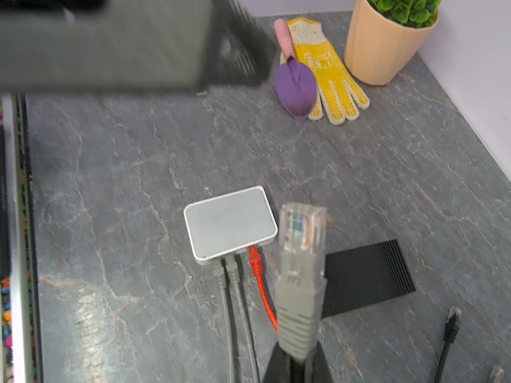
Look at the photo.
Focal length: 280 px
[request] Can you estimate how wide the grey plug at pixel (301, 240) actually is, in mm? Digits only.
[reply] 14
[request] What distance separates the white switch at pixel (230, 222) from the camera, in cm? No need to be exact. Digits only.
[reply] 34
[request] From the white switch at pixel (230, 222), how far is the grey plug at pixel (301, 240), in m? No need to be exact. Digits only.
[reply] 0.28
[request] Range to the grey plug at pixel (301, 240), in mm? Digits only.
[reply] 75
